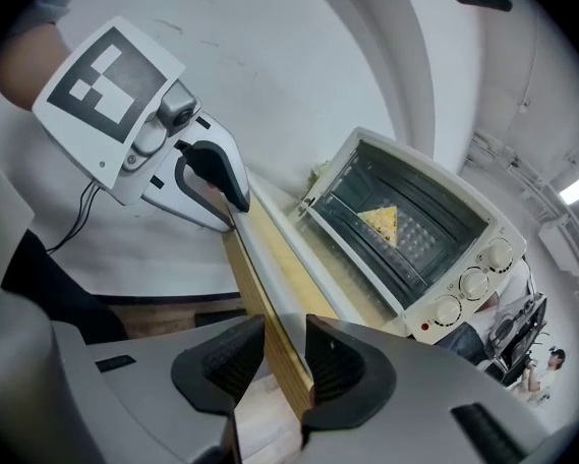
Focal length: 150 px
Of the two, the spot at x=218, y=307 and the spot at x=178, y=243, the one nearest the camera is the spot at x=178, y=243.
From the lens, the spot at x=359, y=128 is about 319 mm away.
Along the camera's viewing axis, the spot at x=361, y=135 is 320 mm out.
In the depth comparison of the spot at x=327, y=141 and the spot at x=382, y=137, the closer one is the spot at x=382, y=137.
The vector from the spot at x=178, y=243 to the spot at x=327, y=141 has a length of 668 mm.
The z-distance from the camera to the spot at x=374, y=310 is 251 mm.
